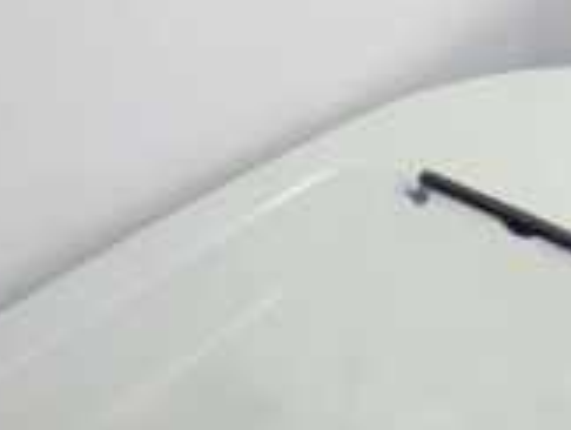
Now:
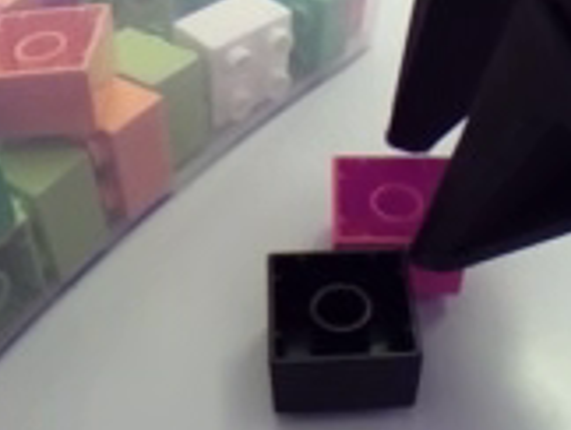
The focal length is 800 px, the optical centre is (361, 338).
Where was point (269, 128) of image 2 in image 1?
out of view
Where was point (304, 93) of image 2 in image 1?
out of view
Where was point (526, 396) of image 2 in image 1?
out of view
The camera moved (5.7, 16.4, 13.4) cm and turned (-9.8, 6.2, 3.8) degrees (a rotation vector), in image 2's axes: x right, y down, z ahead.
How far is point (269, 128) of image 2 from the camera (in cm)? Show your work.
Same point in image 1: out of view, so can't triangulate
Depth by eye ~ 24.6 cm
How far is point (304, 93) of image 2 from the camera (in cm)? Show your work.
Same point in image 1: out of view, so can't triangulate
Depth by eye ~ 25.6 cm
